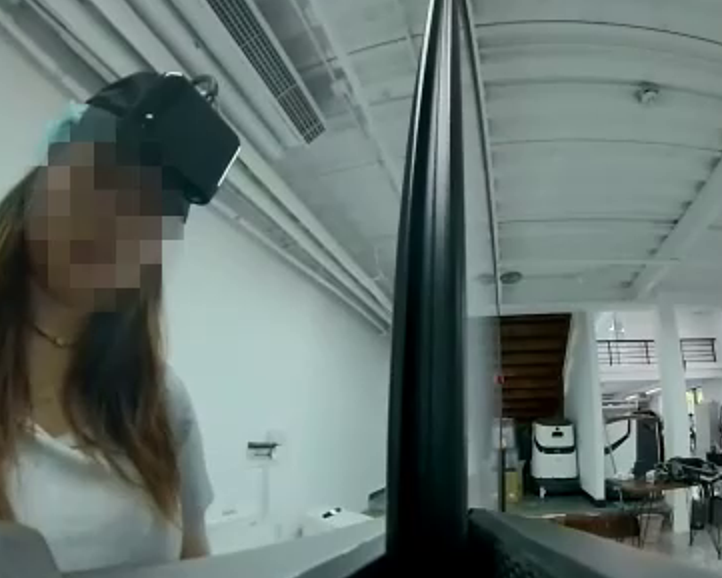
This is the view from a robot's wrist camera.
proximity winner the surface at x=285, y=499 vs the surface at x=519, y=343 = surface at x=285, y=499
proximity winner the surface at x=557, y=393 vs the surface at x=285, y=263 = surface at x=285, y=263
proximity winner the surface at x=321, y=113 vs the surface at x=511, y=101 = surface at x=511, y=101
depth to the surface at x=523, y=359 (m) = 3.48
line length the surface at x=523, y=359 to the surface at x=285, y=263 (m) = 3.04
